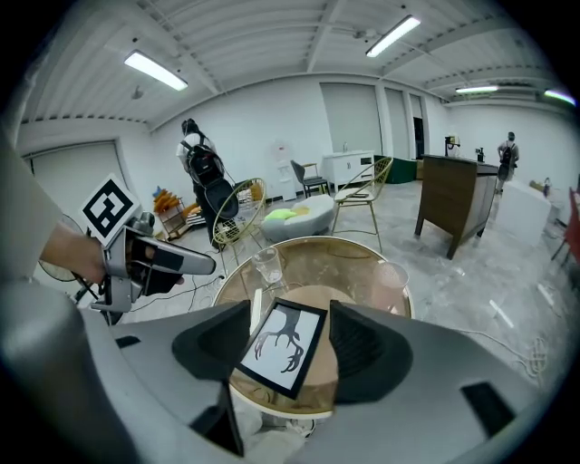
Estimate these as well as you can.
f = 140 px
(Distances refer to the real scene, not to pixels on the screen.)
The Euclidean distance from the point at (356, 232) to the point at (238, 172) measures 2.68 meters.
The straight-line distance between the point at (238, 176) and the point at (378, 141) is 3.58 meters.
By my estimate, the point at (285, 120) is 2.33 meters from the camera.
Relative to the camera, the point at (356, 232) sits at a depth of 1.33 meters.
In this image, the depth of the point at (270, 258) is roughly 0.45 meters.
